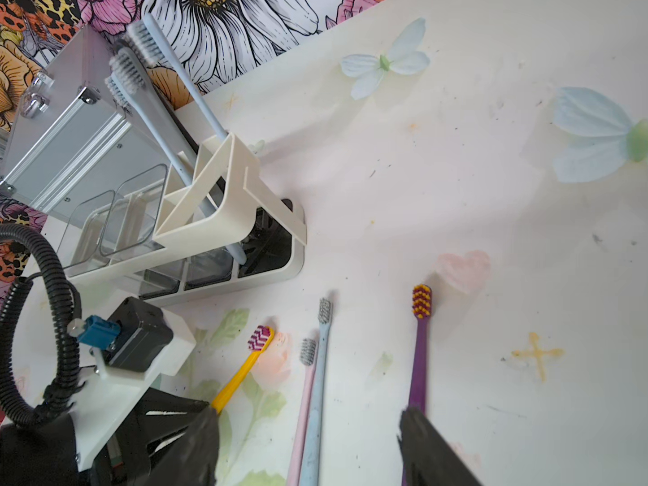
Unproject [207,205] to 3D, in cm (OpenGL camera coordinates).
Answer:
(-10.0, 3.0, -25.1)

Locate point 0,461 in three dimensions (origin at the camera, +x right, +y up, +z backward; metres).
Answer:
(-0.182, -0.114, -0.157)

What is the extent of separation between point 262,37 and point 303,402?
0.48 m

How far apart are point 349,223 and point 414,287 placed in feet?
0.30

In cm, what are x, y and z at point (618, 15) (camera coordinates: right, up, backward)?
(24.2, 17.6, -26.5)

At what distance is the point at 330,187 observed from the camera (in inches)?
12.81

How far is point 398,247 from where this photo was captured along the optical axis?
0.27 m

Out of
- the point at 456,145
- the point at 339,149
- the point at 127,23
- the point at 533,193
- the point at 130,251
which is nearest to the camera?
the point at 533,193

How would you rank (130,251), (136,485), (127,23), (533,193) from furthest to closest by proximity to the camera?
1. (127,23)
2. (130,251)
3. (533,193)
4. (136,485)

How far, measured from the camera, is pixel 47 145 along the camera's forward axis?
0.32 m

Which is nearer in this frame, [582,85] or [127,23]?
[582,85]

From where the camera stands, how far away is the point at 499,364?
0.20 metres

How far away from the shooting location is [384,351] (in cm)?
23.6

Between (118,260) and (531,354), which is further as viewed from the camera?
(118,260)

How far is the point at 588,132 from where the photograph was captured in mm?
238

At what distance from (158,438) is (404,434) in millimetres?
200

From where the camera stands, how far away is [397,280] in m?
0.26

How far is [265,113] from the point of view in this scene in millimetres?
429

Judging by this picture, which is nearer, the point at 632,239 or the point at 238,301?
the point at 632,239

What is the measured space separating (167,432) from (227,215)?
157 millimetres

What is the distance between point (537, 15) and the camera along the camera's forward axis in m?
0.30

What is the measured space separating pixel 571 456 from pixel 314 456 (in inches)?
6.30

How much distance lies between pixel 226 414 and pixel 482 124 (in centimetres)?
33.8
